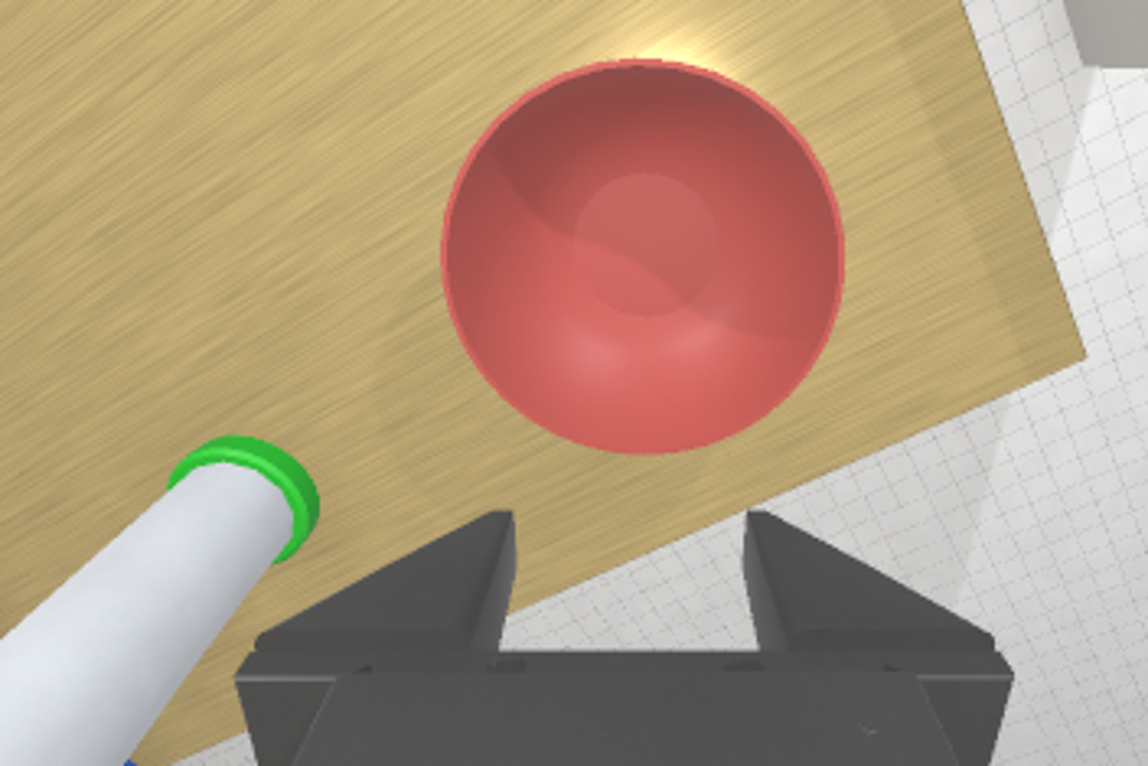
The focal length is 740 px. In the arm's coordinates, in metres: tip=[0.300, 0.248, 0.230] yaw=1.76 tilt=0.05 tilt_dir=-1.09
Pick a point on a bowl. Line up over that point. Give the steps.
Bowl: at (644, 255)
Where the gripper would land: (657, 238)
Offset right in the picture ≈ -0.008 m
Offset up in the picture ≈ -0.010 m
Picture right, in the arm's axes = (cos(yaw), sin(yaw)) = (cos(1.76), sin(1.76)) = (-0.188, 0.982)
Picture up, in the arm's axes = (-sin(yaw), cos(yaw)) = (-0.982, -0.188)
Move = offset right · picture right + offset up · picture up = -0.008 · (-0.188, 0.982) + (-0.010) · (-0.982, -0.188) = (0.011, -0.006) m
New position = tip + move = (0.300, 0.248) + (0.011, -0.006) = (0.311, 0.242) m
Distance to move = √(0.011² + (-0.006)²) = 0.013 m
Already lined up (within 0.02 m)? 0.013 < 0.02, so yes
